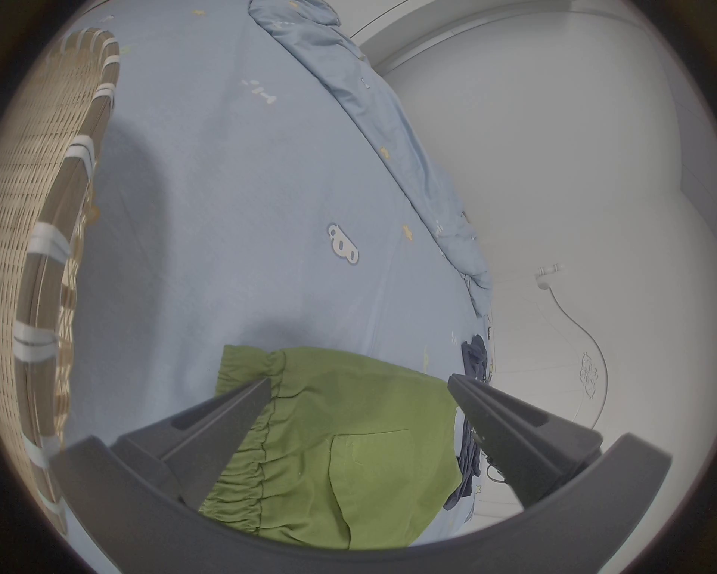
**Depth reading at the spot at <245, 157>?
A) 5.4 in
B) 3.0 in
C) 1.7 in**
A

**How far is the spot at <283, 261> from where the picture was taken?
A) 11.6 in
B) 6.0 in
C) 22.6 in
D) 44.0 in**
B

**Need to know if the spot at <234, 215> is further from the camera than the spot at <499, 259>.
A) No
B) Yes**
A

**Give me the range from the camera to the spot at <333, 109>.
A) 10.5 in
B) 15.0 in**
A

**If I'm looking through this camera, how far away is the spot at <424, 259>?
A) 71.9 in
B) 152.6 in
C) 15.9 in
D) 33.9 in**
C

